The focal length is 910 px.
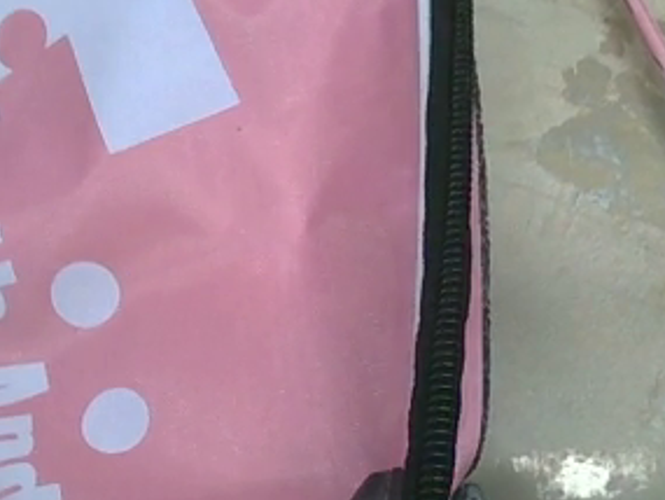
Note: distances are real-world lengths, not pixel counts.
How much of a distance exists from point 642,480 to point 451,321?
12.6 centimetres

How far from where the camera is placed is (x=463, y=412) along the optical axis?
0.414 ft

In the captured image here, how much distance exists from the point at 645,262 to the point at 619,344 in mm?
28

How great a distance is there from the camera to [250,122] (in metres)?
0.175

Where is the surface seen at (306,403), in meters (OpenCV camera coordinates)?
(-0.004, 0.026, 0.156)

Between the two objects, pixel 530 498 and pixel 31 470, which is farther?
pixel 530 498

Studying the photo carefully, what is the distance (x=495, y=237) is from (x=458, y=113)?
0.360 ft

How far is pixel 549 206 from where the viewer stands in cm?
25.7

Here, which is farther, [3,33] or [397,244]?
[3,33]

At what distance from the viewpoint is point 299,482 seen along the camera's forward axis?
15.3 centimetres

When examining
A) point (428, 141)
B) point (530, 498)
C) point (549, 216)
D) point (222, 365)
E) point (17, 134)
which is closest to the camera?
point (428, 141)

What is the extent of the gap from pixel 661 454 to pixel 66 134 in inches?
6.43

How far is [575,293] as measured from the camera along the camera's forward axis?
0.810ft

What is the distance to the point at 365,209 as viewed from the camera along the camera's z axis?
0.161 metres

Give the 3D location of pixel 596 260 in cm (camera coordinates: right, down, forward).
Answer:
(7.5, 0.3, 25.2)

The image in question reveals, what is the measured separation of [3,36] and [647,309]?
171 millimetres

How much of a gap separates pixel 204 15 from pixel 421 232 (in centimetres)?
6.4

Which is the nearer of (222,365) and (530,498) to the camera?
(222,365)

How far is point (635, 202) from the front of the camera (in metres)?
0.262

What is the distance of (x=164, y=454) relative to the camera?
0.542ft

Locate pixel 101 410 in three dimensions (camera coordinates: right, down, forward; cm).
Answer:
(-4.2, 3.0, 17.2)

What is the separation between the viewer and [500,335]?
238 mm

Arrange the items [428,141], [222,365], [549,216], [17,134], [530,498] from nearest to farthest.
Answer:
[428,141] → [222,365] → [17,134] → [530,498] → [549,216]
